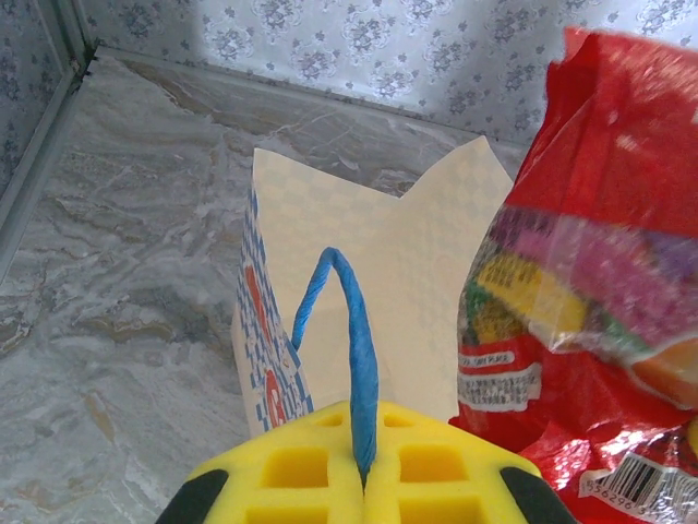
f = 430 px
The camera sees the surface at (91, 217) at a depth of 450 mm.
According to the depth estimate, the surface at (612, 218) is 115 mm from the camera.
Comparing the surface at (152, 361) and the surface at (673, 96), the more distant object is the surface at (152, 361).
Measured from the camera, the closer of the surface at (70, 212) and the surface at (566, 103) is the surface at (566, 103).
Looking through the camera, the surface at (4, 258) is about 413 mm away.
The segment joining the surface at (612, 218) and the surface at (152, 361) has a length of 405 mm.
